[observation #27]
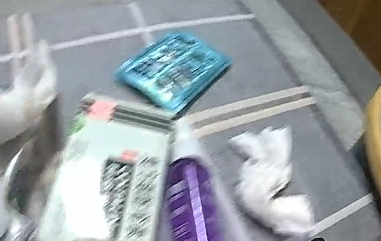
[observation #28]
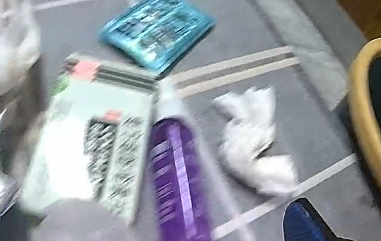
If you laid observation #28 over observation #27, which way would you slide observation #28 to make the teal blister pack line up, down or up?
down
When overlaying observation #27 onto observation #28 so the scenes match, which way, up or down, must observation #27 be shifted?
up
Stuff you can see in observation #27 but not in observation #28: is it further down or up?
up
